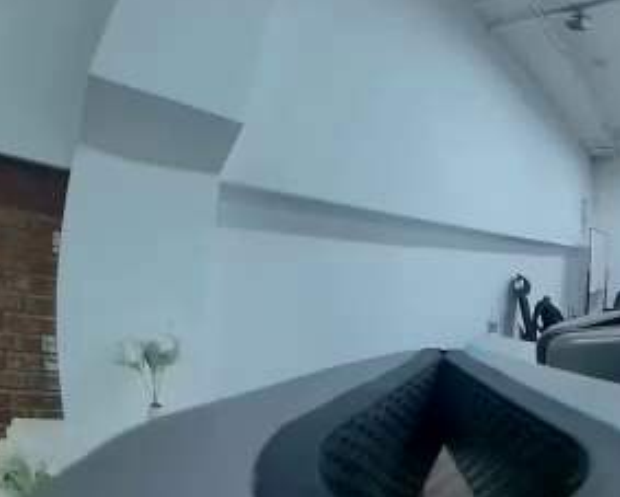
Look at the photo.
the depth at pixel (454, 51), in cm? Roughly 143.9 cm.
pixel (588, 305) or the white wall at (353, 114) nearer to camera The closer one is the white wall at (353, 114).
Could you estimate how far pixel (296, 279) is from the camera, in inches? 50.9 in from the camera.
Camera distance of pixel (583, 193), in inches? 108.1 in from the camera.
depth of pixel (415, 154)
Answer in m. About 1.356 m from the camera.
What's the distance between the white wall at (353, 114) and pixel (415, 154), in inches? Around 14.2 in, point to point.
